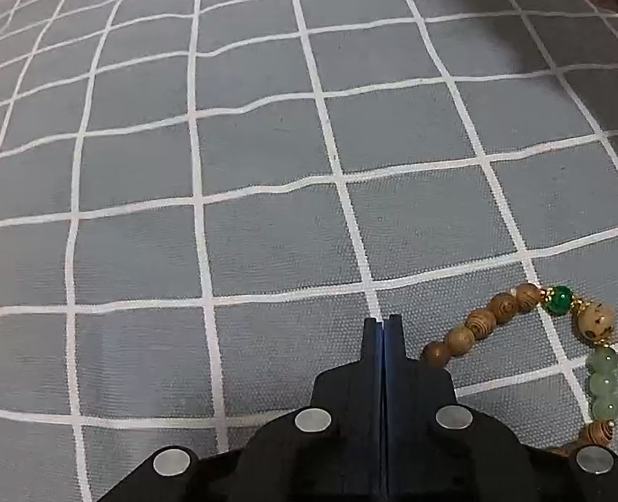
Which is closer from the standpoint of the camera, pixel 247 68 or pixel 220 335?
pixel 220 335

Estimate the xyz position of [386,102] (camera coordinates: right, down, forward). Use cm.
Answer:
(2.7, -5.3, 15.3)

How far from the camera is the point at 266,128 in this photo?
0.15 metres

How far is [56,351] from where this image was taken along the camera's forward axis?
124mm

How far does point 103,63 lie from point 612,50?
0.24 meters

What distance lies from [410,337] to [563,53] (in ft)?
0.46

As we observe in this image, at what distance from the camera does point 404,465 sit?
0.228 feet

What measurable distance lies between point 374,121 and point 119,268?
0.10 meters

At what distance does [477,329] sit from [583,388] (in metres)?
0.04

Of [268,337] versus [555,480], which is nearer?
[555,480]

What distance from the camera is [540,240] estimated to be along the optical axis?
125 mm

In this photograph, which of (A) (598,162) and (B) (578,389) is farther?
(A) (598,162)

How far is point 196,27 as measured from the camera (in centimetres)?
18.4

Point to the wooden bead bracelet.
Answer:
(503, 307)

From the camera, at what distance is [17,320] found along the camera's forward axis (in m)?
0.13

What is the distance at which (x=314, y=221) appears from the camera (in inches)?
5.37

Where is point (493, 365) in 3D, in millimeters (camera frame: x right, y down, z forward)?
(48, 31, 109)

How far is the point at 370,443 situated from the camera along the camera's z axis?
0.246ft
